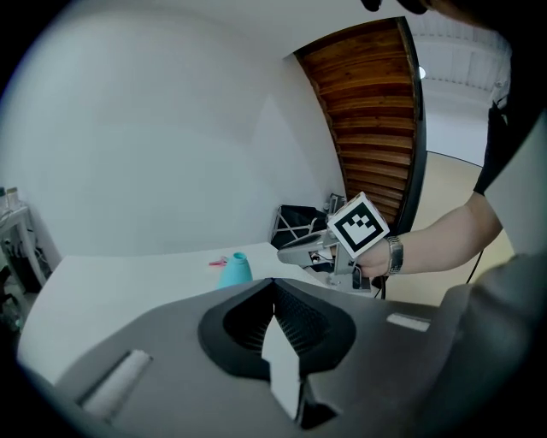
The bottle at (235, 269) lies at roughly 20 cm from the camera.
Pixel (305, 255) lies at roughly 21 cm from the camera.
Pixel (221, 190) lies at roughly 108 cm from the camera.
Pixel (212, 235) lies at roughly 117 cm from the camera.
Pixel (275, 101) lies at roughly 106 cm from the camera.
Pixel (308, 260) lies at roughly 21 cm from the camera.
